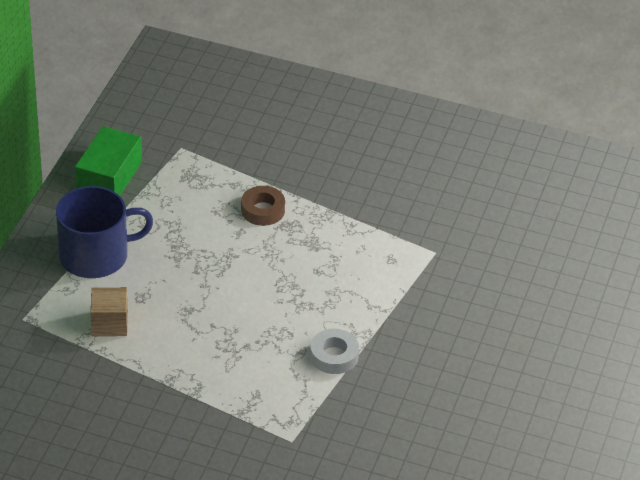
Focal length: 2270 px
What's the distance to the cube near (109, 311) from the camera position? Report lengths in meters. The camera is 2.90 metres from the cube near (109, 311).
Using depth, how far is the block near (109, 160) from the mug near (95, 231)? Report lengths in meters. Roughly 0.11 metres in a straight line.
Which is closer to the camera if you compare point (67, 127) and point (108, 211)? Going with point (108, 211).
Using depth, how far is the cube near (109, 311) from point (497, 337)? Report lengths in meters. My estimate is 0.51 metres.
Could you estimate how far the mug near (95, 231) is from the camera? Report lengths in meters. 3.07 metres.
